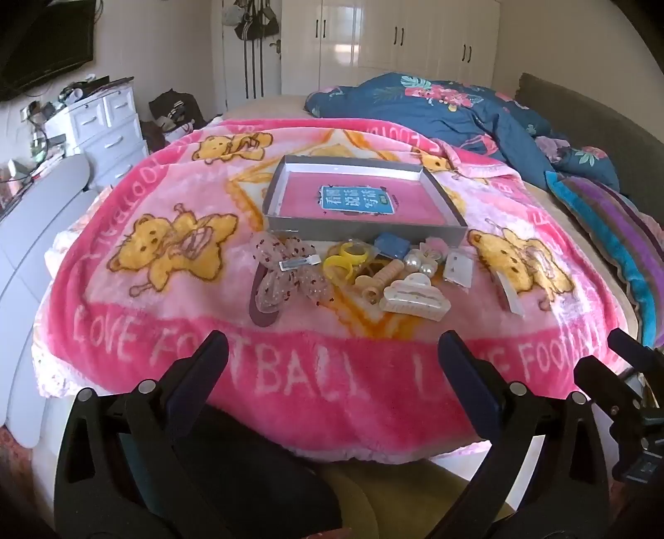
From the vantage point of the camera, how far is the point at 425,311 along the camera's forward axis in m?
0.26

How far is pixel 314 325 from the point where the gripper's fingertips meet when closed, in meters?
0.13

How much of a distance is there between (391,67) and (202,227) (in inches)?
108.57

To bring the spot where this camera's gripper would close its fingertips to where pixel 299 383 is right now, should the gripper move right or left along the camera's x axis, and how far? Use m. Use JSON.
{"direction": "left", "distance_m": 0.028}

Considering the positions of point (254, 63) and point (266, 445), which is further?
point (254, 63)

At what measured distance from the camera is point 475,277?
0.32 m

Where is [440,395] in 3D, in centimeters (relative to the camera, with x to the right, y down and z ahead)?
(10.8, 13.0, 21.3)

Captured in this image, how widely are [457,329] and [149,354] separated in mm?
337

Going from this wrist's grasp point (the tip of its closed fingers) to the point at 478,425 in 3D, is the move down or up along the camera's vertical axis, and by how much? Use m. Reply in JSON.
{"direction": "down", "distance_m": 0.021}

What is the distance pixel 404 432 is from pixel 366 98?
0.87m

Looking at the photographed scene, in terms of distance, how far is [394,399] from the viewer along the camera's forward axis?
209 millimetres

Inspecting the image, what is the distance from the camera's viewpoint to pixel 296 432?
188mm

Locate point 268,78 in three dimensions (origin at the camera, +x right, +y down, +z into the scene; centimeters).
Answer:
(-80.2, -236.7, 256.0)

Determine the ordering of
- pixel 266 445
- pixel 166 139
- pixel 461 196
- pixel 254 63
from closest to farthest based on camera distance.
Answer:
pixel 266 445 < pixel 461 196 < pixel 166 139 < pixel 254 63

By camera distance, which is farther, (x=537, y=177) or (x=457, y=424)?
(x=537, y=177)

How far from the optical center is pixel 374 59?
6.572ft

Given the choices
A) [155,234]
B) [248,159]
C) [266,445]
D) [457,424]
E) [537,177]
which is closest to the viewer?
[266,445]

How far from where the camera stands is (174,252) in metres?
0.30

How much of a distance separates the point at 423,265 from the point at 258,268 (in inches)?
7.86

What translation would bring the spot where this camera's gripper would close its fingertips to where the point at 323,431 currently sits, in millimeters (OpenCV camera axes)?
(-7, 112, 59)

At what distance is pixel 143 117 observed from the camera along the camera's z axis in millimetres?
1424

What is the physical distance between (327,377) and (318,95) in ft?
3.56

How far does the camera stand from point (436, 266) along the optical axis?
0.31 m

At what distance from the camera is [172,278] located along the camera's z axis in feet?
0.91

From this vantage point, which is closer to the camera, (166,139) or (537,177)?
(537,177)

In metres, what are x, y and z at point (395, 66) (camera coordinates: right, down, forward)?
(0.671, -2.084, 2.040)

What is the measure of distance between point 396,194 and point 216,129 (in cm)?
56.7
